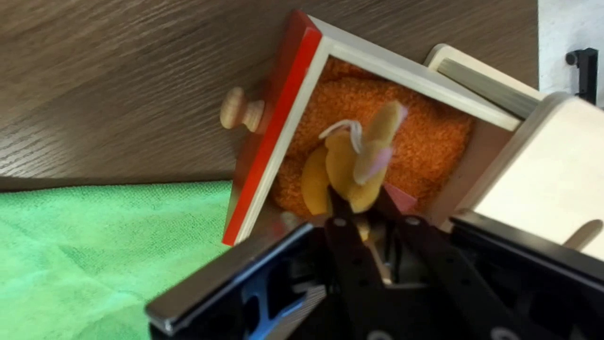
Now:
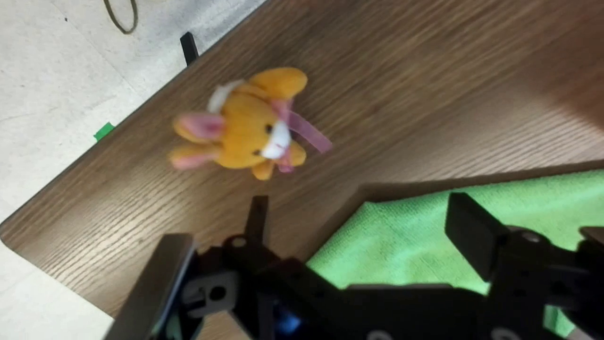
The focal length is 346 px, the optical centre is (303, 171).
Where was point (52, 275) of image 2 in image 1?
out of view
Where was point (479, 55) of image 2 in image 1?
[60, 60]
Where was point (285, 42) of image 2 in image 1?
out of view
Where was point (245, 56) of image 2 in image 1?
out of view
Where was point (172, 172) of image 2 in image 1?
out of view
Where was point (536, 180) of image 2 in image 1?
[158, 183]
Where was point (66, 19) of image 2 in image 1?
out of view
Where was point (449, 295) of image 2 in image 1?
on the gripper
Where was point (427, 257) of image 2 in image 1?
[65, 246]
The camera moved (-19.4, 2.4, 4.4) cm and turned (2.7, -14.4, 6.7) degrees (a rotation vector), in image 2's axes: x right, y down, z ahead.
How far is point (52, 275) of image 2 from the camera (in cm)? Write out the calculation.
In image 1: out of view, so can't triangulate
Depth ≈ 27.5 cm
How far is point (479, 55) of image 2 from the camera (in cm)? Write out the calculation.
In image 1: (60, 60)
Lens distortion: small
Corrected for the turn = (60, 60) rotated by (-2.7, 14.4, -6.7) degrees = (166, 111)
Shift in x = 166 - 479 = -313 px
Pixels from centre = 166 - 303 = -137 px
Depth = (focal length × move right - pixels from centre × move ahead) / shift = (346 × (-19.4) - (-137) × 4.4) / (-313) = (-6712.4 - (-602.8)) / (-313) = -6109.6 / (-313) = 19.5 cm
